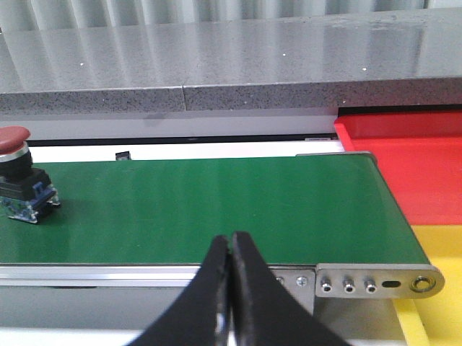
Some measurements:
### The yellow tray at (437, 303) - right of the hand or not?
Yep.

### Is my hand nearer to the red button at (19, 177) or to the red tray at (404, 155)?
red button

### Forward gap along the gripper's pointing direction between gripper tips and the yellow tray at (437, 303)? (Unit: centimeters)
12.8

### Vertically, in the tool's frame, how far is it from the tool tip's line to the yellow tray at (437, 303)? (Unit: centimeters) Use signs: + is up.
-13.0

